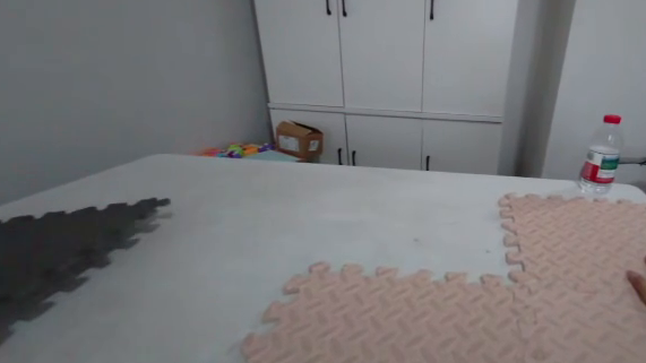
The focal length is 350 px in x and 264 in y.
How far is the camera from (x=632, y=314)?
368 mm

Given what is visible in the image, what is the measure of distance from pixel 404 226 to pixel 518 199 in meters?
0.254

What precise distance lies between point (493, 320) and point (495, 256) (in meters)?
0.137

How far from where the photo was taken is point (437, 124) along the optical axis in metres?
1.530

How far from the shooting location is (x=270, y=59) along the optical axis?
1.713 meters

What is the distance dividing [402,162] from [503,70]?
77.7cm

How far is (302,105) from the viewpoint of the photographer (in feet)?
5.907

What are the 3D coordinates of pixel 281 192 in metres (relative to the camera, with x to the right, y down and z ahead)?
(-0.075, 0.026, 0.800)

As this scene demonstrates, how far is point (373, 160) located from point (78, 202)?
1.184 m

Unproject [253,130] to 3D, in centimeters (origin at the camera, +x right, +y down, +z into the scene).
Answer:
(-34.5, -35.2, 202.3)

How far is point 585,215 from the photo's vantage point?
1.864ft

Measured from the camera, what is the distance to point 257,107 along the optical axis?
75.77 inches

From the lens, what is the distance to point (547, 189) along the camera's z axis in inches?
27.14

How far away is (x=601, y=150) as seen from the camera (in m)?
0.604

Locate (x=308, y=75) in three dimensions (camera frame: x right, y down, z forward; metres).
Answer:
(-0.080, -0.644, 1.681)

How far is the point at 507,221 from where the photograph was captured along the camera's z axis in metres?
0.595

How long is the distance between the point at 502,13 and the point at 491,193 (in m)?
1.020
